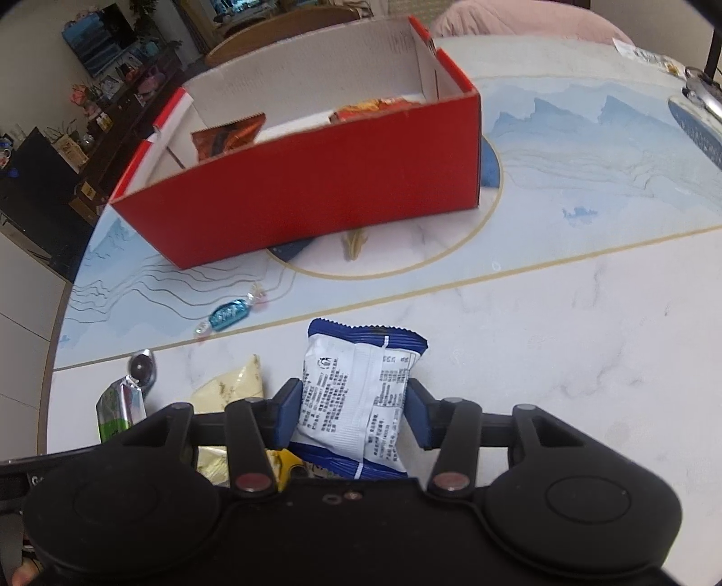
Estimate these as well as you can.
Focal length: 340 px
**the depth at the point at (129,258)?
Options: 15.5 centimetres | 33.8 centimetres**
33.8 centimetres

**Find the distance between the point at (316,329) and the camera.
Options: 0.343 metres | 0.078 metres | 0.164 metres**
0.164 metres

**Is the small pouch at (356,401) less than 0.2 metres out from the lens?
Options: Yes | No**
Yes

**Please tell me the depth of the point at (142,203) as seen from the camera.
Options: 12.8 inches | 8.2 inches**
8.2 inches

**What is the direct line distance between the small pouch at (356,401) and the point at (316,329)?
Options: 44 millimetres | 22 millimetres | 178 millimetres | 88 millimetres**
44 millimetres

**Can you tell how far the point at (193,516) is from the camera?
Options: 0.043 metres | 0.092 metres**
0.043 metres

